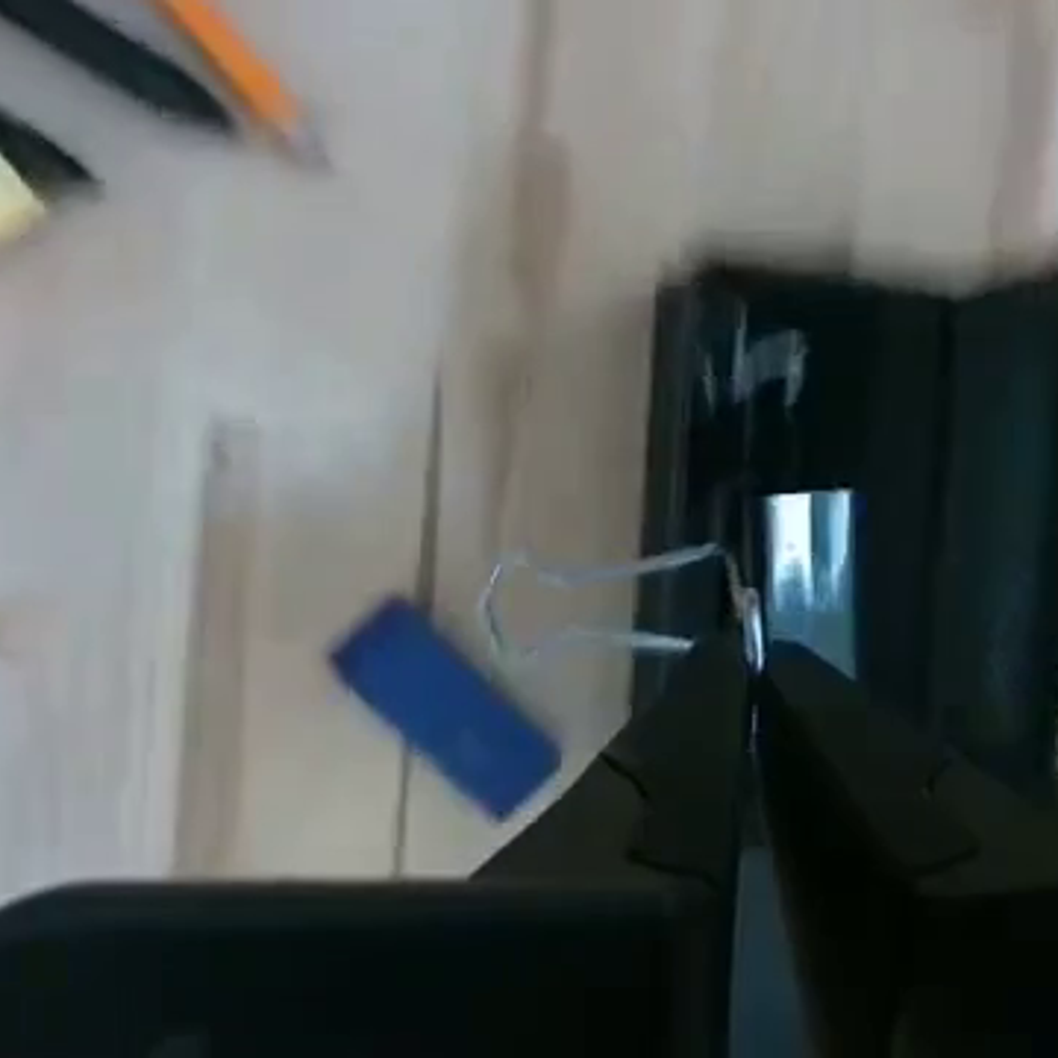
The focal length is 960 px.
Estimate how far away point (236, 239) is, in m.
0.19
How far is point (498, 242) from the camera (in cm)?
19.7
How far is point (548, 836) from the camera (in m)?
0.06
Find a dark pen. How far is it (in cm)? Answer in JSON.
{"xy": [145, 83], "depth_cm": 17.9}
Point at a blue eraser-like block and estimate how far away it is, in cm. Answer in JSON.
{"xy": [401, 665], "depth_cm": 19.4}
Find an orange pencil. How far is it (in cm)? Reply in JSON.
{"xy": [257, 98], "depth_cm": 18.2}
